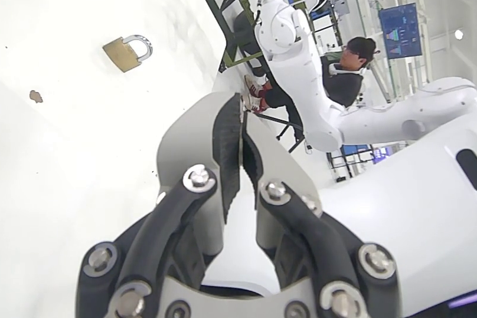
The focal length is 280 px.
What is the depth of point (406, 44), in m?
5.156
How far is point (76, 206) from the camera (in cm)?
28.0
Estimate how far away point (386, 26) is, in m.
5.051
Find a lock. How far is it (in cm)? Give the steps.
Pixel: (117, 49)
Opposite edges: (122, 38), (137, 66)
Span in the image = sqrt((137 - 122)^2 + (66 - 38)^2) = 32 px
Physical span ≈ 4.1 cm
Depth = focal length * physical span / span in the image = 280 * 4.1 / 32 = 35.9 cm
